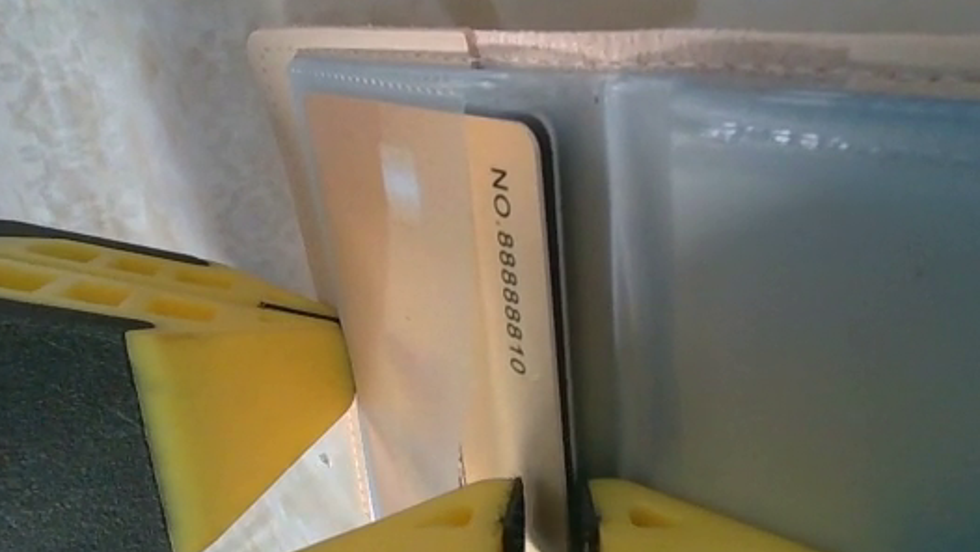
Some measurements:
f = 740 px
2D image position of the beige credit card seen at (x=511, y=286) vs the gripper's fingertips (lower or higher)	higher
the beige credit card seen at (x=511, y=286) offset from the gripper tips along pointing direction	7 mm
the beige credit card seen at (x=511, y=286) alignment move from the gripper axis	5 mm to the left, 29 mm up
